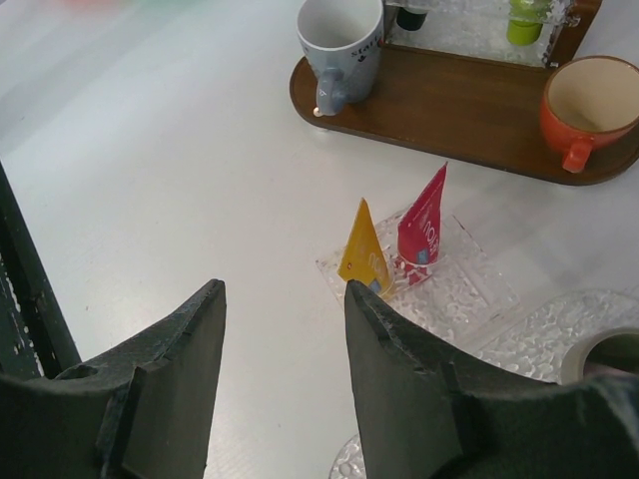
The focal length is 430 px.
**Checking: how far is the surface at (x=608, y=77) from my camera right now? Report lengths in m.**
0.318

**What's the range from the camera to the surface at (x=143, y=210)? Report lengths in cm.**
44.7

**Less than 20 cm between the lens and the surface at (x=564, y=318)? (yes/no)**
no

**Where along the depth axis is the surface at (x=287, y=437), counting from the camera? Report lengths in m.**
0.351

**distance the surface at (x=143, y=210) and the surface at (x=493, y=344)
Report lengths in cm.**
35.8

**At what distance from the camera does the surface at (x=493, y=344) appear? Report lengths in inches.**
13.6

